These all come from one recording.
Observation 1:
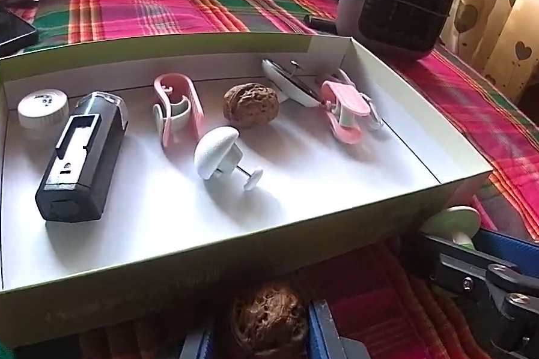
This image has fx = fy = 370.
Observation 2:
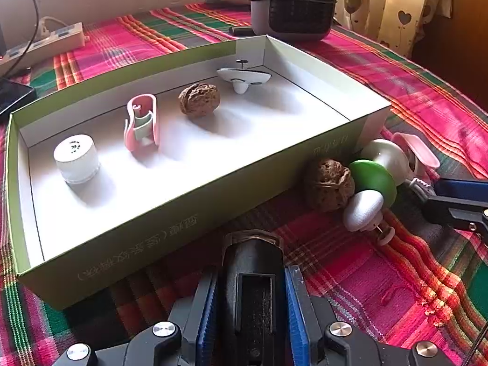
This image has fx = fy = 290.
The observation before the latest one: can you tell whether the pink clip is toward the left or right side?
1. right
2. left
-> 2.
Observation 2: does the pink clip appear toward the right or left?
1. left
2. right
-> 1.
